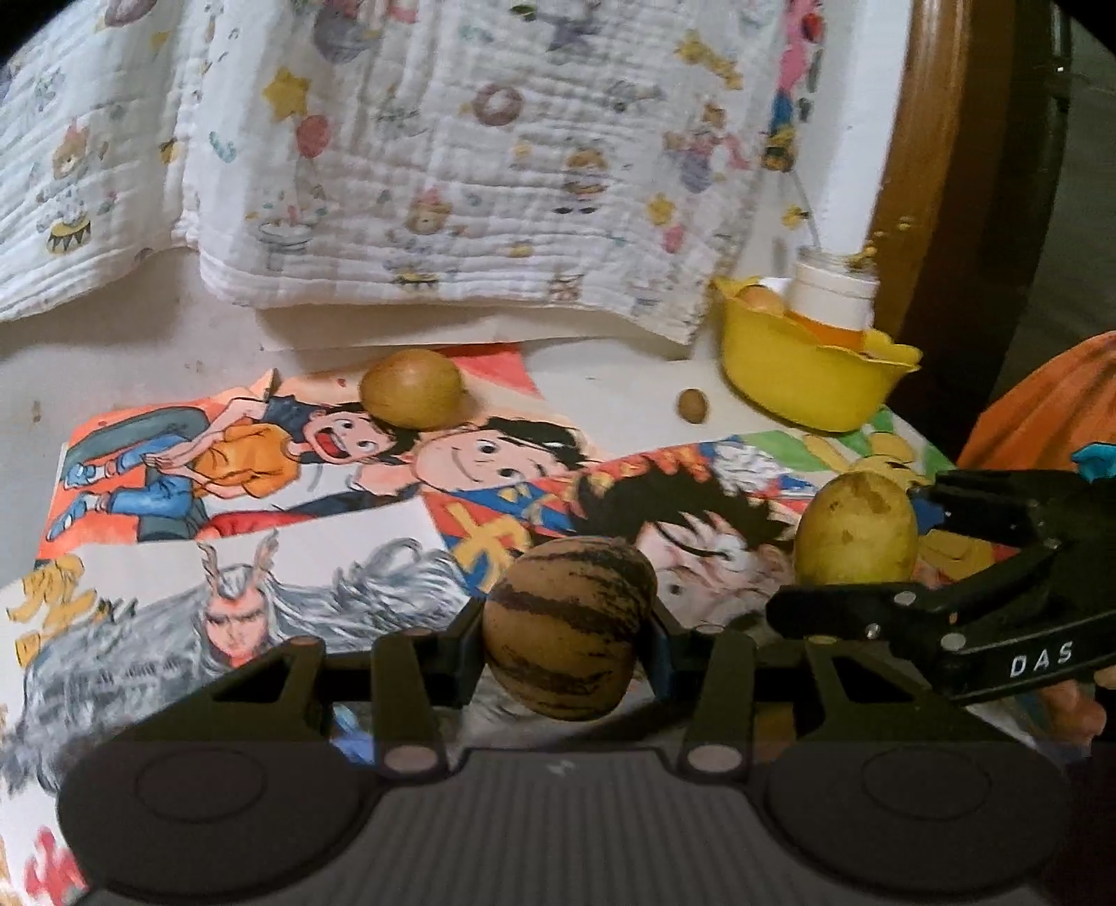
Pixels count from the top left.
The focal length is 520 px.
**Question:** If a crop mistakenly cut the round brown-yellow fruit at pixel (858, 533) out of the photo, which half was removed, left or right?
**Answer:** right

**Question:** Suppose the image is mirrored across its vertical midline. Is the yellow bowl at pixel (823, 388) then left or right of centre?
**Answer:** left

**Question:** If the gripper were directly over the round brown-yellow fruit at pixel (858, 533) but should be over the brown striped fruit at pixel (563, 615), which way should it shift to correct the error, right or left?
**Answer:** left

